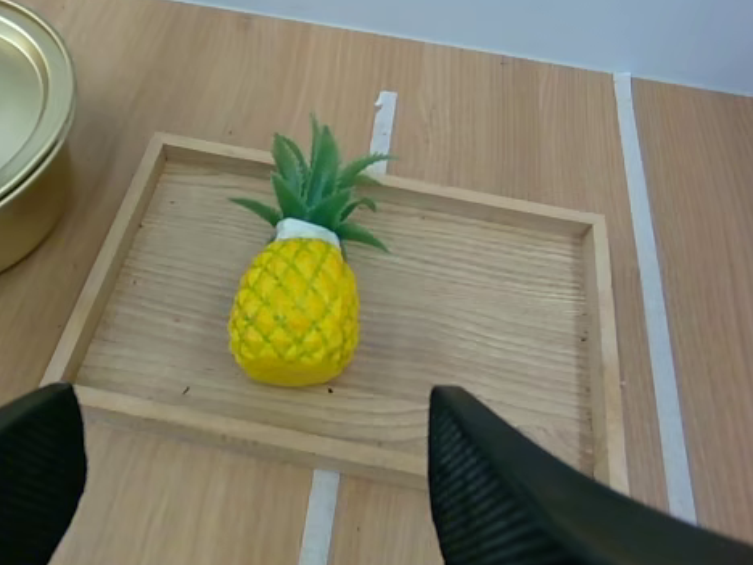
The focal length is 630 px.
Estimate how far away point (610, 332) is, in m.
0.309
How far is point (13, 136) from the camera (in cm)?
29.2
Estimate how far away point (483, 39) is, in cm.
44.4
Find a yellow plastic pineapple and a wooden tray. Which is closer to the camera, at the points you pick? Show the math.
Yellow plastic pineapple: at (295, 309), depth ≈ 25.6 cm
Wooden tray: at (488, 301), depth ≈ 32.9 cm
Compare the depths: 25.6 < 32.9
Closer: yellow plastic pineapple
